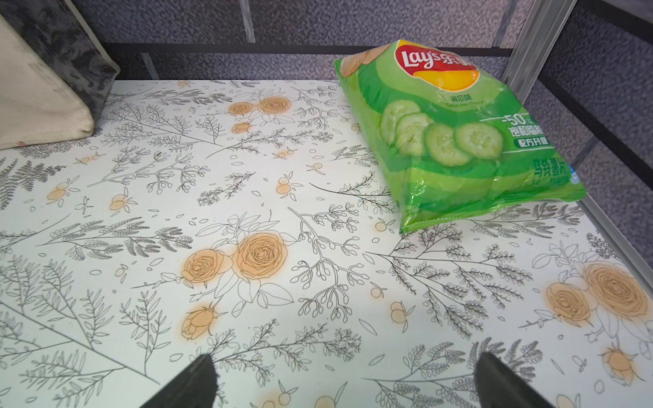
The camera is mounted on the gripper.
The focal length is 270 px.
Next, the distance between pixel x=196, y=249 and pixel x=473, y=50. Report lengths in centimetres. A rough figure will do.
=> 47 centimetres
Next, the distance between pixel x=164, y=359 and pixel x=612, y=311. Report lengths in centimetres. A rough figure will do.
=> 29 centimetres
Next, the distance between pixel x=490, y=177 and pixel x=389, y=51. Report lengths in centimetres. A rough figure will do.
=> 15 centimetres
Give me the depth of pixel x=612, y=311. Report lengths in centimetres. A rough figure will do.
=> 17 centimetres
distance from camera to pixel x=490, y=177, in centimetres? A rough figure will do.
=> 20 centimetres
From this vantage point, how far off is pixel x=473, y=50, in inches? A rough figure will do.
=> 16 inches
